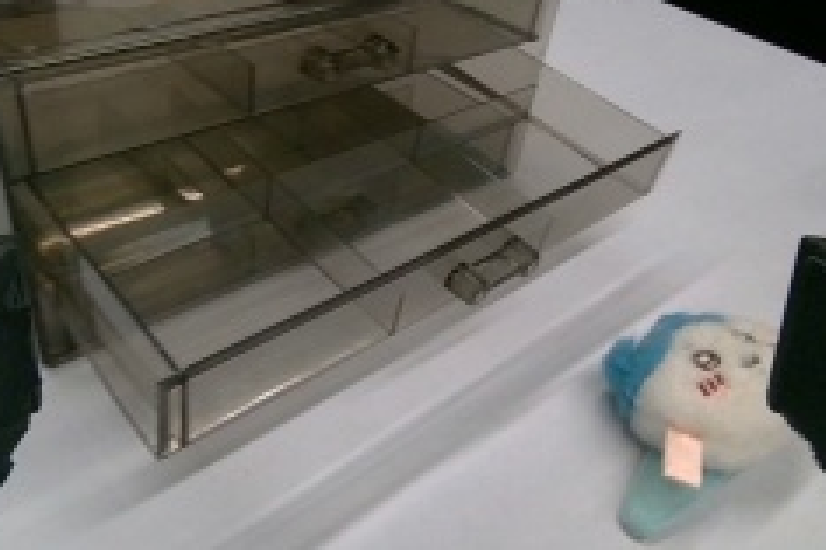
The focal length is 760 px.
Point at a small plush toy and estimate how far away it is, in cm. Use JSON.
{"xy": [691, 373], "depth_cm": 23.3}
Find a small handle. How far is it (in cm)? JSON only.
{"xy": [474, 278], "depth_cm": 23.0}
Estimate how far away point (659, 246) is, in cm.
33.9
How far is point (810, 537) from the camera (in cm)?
22.6
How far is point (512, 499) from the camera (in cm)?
22.6
